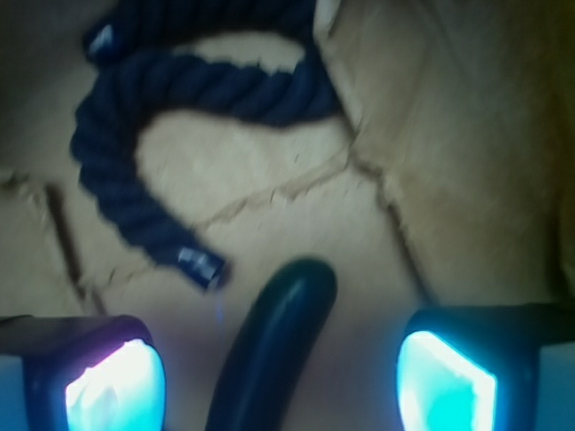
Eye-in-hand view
Depth reading at the spot at (238, 87)?
(a) 0.340 metres
(b) 0.055 metres
(c) 0.101 metres
(d) 0.185 metres
Answer: (c) 0.101 metres
From where this photo was taken, how far away is the spot at (98, 52)?
(a) 0.100 metres
(b) 0.152 metres
Answer: (a) 0.100 metres
Estimate depth: the spot at (140, 37).
(a) 0.174 metres
(b) 0.103 metres
Answer: (b) 0.103 metres
Now find how far the spot at (523, 204) is from the spot at (238, 87).
(a) 0.162 metres
(b) 0.071 metres
(c) 0.047 metres
(d) 0.107 metres
Answer: (d) 0.107 metres
